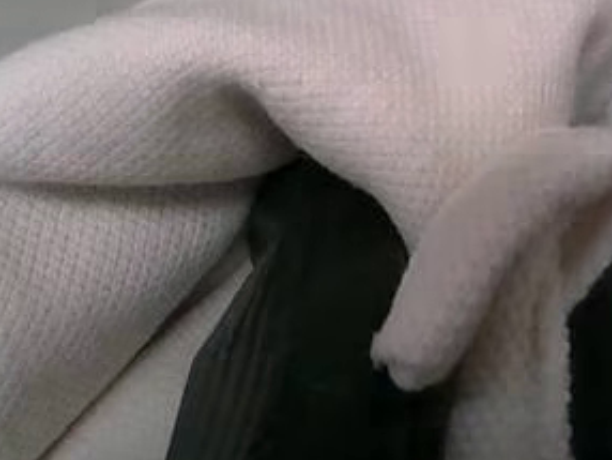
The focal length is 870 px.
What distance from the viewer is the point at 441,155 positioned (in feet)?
0.21

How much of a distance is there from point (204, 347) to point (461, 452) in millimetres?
20

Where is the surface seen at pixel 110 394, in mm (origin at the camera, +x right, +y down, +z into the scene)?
(-18, 15, 85)

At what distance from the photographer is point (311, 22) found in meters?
0.07

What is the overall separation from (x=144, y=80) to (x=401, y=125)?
0.02m

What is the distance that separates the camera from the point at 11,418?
78mm

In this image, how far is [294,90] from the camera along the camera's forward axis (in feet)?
0.22

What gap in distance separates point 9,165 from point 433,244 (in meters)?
0.04

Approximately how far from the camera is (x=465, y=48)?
71 millimetres

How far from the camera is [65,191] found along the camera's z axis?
0.250ft

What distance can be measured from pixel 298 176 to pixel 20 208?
2.4 centimetres

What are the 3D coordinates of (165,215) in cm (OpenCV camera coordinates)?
(-1.2, -0.1, 7.7)

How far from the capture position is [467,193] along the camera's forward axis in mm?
60

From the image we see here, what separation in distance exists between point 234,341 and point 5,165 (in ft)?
0.08

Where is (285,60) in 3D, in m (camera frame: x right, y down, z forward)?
(-0.002, -0.014, 0.069)

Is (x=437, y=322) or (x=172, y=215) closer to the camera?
(x=437, y=322)

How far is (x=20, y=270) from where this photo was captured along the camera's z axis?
0.247 feet

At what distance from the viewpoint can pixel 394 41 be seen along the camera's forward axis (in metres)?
0.07

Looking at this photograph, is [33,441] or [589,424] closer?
[589,424]
